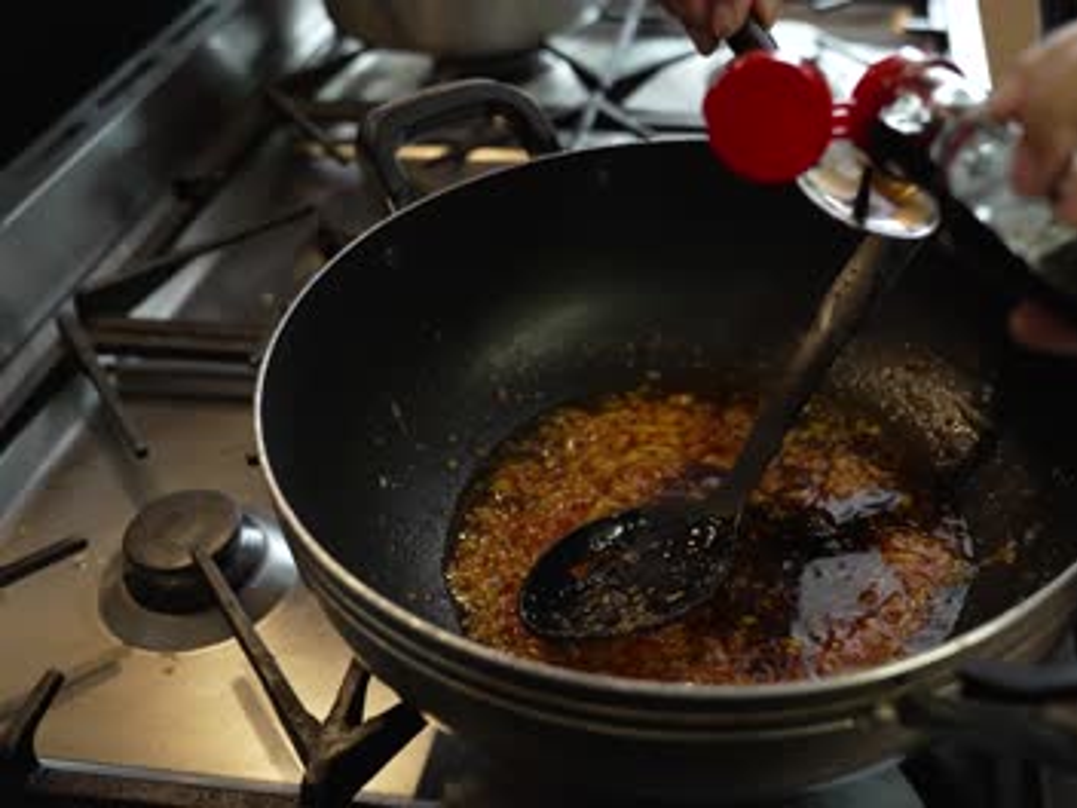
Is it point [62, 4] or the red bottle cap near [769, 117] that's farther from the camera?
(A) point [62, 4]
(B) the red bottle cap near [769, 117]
(A)
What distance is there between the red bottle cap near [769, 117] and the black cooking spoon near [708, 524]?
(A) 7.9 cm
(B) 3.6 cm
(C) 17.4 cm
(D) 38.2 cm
(C)
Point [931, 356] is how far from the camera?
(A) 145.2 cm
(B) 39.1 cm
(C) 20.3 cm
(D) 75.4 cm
(D)
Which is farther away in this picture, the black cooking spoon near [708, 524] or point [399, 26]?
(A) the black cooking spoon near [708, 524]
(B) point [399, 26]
(B)
